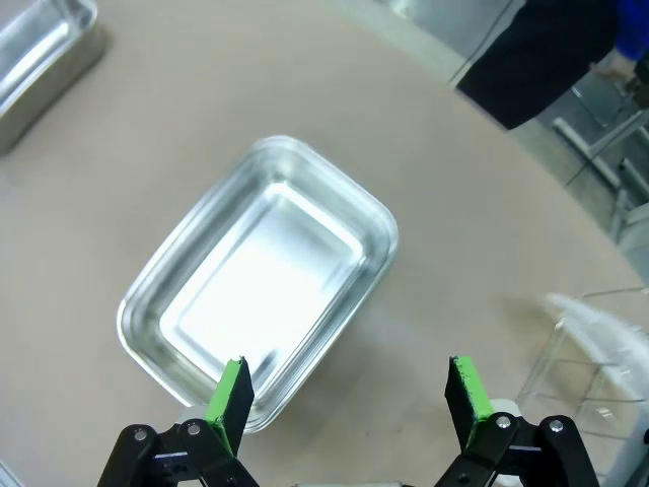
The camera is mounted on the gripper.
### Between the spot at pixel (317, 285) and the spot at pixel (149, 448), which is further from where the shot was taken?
the spot at pixel (317, 285)

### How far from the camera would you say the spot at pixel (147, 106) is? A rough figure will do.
about 30 centimeters

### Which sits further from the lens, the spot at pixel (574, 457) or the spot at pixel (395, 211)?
the spot at pixel (395, 211)

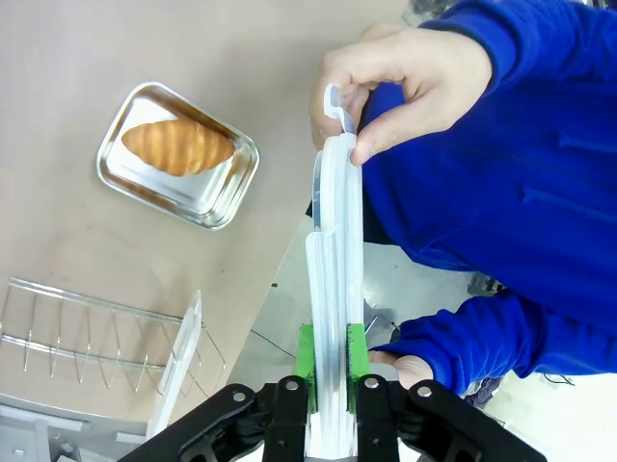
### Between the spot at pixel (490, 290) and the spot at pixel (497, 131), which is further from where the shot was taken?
the spot at pixel (490, 290)

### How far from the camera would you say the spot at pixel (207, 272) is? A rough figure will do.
about 50 centimeters

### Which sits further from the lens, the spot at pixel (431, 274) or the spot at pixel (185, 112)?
the spot at pixel (431, 274)

